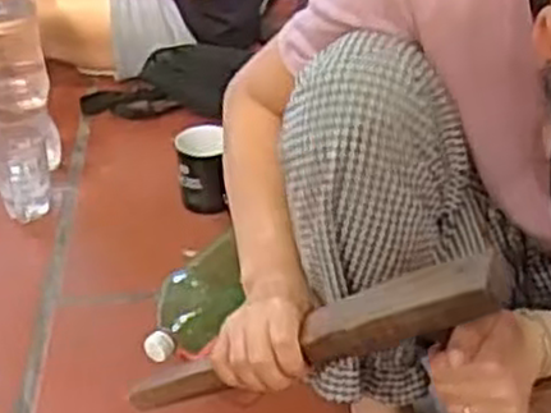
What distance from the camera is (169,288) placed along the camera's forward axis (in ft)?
3.63

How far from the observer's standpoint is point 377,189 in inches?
29.24

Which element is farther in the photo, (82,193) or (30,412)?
(82,193)

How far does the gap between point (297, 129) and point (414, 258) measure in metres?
0.15

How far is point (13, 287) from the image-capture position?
1.24 meters

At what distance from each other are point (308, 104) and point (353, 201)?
81mm

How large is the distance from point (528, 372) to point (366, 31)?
286 millimetres

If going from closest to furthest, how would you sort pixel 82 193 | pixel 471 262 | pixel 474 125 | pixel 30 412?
pixel 471 262 → pixel 474 125 → pixel 30 412 → pixel 82 193

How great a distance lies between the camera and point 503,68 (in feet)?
2.44

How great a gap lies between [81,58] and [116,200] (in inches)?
14.54

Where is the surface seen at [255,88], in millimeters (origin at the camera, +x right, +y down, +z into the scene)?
(-19, -105, 889)

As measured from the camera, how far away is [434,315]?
2.218 feet

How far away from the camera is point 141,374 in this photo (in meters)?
1.07

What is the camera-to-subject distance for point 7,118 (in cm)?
135.9

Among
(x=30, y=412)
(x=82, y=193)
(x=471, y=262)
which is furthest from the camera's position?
(x=82, y=193)

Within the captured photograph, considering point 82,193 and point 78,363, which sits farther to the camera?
point 82,193

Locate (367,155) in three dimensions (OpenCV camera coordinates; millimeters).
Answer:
(69, -38, 735)

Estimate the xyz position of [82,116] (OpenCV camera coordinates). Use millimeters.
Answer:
(-313, -144, 1588)

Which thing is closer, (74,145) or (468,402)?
(468,402)

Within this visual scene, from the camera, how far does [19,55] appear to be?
1334mm

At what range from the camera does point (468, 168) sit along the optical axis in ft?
2.58

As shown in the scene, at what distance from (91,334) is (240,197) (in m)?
0.35

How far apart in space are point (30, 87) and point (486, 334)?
2.919ft
